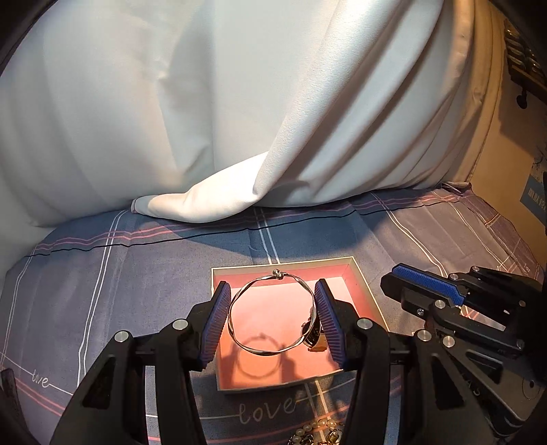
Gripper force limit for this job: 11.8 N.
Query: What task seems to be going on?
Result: Putting bangles in a box
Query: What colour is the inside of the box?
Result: Pinkish orange
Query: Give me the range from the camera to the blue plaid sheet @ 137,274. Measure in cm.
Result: about 28.2 centimetres
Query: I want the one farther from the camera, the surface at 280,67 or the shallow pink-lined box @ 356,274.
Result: the shallow pink-lined box @ 356,274
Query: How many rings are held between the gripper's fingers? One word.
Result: One
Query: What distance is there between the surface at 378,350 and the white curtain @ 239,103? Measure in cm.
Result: about 28.2 centimetres
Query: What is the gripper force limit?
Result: The gripper force limit is 11.8 N.
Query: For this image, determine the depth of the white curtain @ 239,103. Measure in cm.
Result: about 23.3 centimetres
